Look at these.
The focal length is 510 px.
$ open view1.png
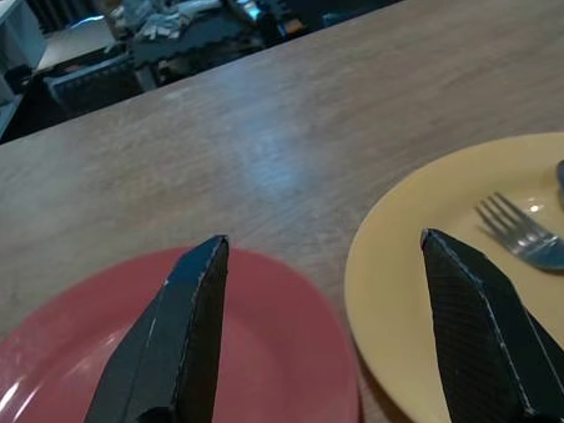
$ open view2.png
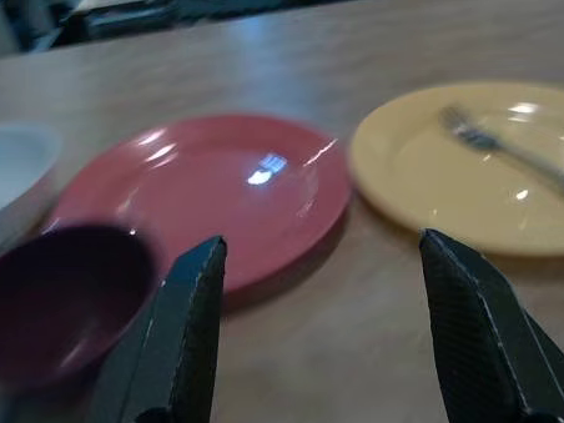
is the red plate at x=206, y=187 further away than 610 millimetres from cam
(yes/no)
no
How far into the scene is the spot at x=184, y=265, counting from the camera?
93 millimetres
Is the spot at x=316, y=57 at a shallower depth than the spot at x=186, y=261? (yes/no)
no
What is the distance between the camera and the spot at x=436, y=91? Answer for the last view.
408 millimetres
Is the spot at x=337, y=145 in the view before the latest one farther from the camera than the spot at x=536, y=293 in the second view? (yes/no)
yes
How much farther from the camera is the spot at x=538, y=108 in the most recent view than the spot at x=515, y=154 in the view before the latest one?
81 millimetres
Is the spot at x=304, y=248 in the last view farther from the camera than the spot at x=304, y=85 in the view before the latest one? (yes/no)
no
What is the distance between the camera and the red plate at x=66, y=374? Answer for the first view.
258 millimetres
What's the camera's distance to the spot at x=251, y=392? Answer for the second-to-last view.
223 millimetres
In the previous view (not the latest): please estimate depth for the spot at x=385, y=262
255 millimetres
